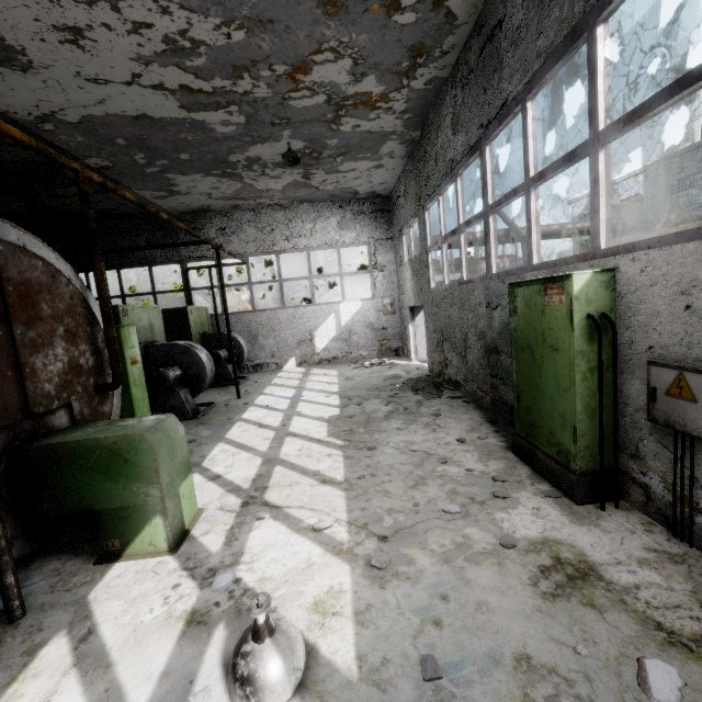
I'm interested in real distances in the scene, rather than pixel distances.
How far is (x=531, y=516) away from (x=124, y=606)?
3956 mm

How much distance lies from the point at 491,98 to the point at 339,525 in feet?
21.9

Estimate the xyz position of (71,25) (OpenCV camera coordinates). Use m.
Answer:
(-4.14, -4.82, 5.20)

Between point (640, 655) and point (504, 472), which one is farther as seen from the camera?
point (504, 472)

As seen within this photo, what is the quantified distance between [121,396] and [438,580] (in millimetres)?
5222

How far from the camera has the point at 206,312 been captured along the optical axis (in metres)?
14.0

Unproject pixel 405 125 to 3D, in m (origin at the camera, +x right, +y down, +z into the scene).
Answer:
(1.42, -5.88, 9.16)

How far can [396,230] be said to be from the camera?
46.8 feet

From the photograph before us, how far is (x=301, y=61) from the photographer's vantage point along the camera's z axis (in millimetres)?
6441

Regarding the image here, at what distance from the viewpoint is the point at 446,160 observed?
7.88m

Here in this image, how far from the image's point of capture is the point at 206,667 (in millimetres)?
2436

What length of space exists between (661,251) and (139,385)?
724 cm

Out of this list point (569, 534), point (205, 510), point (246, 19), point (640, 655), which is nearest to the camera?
point (640, 655)

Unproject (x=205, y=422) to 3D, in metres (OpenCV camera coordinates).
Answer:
(-3.48, 1.72, 8.40)

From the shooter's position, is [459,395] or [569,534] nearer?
[569,534]

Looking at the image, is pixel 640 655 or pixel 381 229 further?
pixel 381 229

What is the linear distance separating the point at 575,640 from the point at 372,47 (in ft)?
27.6

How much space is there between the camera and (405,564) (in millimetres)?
3203

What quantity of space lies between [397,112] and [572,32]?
17.4 ft

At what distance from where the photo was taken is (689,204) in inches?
1005

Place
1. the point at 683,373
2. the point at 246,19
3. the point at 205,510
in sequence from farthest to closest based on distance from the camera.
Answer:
the point at 246,19 → the point at 205,510 → the point at 683,373

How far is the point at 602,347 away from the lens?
11.9 ft

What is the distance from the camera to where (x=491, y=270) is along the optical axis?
20.9 ft
